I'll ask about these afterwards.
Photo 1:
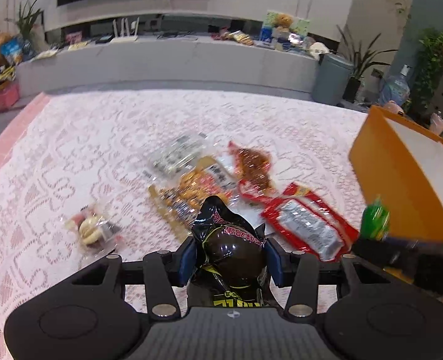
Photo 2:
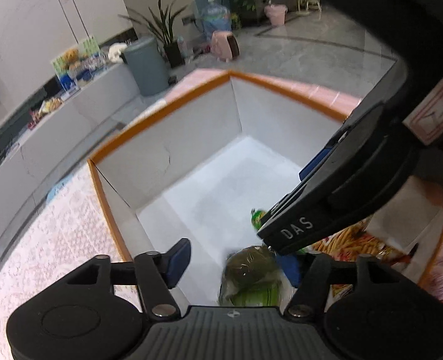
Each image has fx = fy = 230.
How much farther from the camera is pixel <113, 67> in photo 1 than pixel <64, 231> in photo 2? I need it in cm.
106 cm

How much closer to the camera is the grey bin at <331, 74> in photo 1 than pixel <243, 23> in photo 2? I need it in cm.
76 cm

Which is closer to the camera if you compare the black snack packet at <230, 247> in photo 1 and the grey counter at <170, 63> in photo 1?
the black snack packet

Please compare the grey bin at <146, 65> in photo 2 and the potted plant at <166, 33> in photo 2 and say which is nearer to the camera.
the grey bin

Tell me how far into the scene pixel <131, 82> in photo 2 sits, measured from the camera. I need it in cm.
147 cm

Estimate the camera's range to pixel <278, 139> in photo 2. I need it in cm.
29 cm

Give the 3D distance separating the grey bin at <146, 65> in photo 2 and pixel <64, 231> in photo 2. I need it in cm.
133 cm

